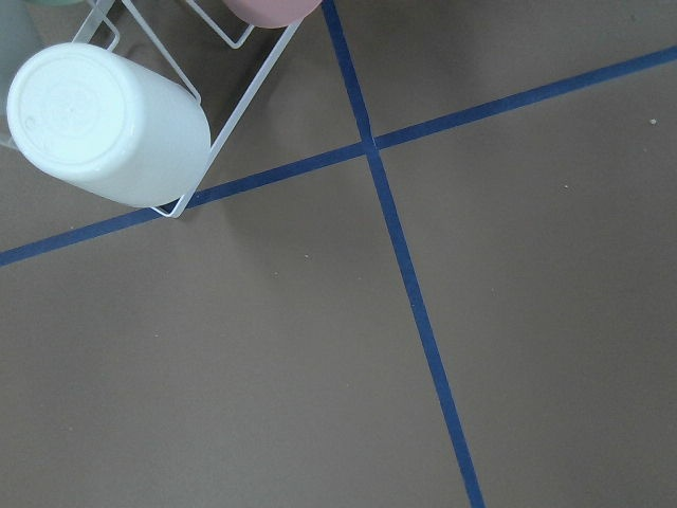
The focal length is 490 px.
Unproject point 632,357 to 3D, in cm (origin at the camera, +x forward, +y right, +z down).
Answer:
(35.5, 21.2, 7.2)

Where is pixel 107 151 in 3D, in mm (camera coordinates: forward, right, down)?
(205, -97, -44)

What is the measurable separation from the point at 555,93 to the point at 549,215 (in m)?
0.09

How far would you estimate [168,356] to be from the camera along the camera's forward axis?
0.37 m

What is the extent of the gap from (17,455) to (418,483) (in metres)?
0.30

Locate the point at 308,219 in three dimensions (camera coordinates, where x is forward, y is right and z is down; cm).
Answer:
(36.2, -2.3, -2.7)

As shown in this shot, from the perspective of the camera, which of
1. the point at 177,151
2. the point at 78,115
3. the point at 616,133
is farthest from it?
the point at 616,133

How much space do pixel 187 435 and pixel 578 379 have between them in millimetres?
291

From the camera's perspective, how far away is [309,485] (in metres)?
0.37

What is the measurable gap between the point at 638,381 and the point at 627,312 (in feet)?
0.17

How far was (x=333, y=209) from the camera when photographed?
36.1cm

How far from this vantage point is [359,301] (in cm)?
36.2

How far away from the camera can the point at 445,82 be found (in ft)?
1.17

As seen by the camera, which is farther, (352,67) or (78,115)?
(352,67)

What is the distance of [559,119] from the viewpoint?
353 mm

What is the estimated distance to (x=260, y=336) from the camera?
0.36m

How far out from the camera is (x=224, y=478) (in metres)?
0.37

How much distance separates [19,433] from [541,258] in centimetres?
41.3

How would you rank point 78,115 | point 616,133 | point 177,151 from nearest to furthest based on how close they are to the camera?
point 78,115 < point 177,151 < point 616,133

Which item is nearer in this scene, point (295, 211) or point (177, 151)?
point (177, 151)

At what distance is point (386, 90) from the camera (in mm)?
358

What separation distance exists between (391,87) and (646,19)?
188 mm
